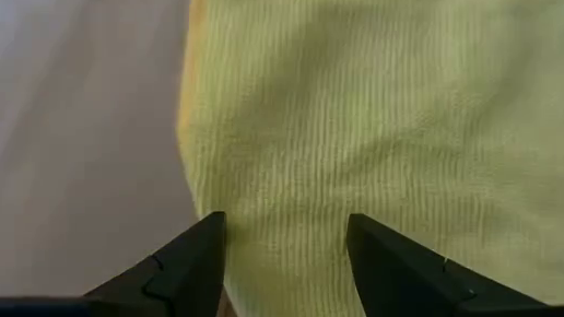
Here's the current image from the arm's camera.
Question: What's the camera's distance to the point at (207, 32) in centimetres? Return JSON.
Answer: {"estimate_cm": 11.5}

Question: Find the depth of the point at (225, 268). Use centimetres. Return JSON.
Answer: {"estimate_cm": 10.7}

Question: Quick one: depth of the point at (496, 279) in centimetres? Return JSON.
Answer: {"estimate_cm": 11.0}

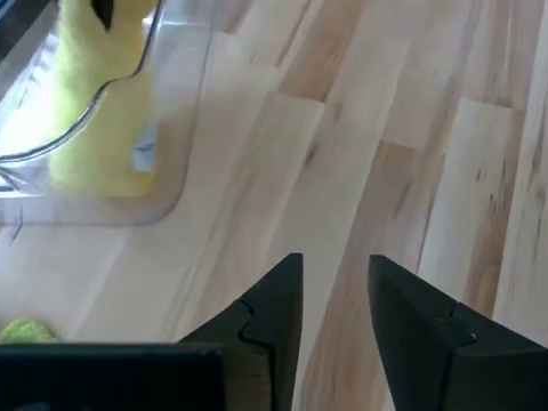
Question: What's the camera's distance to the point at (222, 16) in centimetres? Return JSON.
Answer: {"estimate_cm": 29.3}

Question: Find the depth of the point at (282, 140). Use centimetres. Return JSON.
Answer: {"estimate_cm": 24.2}

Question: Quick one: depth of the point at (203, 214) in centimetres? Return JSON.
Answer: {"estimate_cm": 23.3}

